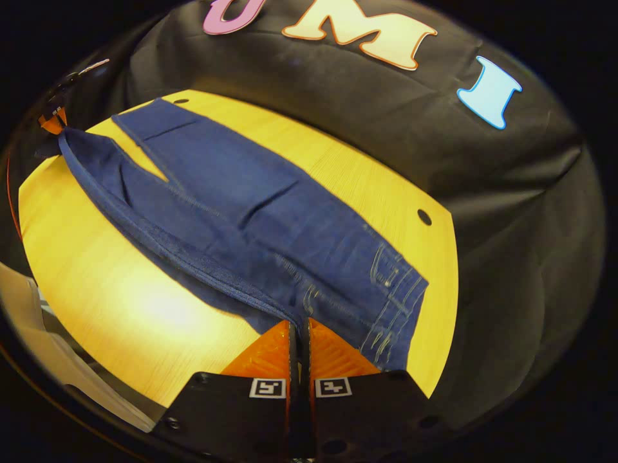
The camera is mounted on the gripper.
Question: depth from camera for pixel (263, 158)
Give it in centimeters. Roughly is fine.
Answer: 38cm

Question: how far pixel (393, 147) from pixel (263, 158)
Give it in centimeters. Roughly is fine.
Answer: 36cm

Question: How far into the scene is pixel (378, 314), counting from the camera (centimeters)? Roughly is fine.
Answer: 27cm

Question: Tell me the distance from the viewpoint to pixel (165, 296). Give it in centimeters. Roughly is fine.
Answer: 19cm

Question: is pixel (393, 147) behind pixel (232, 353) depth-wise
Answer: yes

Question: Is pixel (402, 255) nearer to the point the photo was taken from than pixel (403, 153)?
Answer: yes

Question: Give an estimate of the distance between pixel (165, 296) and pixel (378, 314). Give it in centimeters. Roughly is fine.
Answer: 29cm

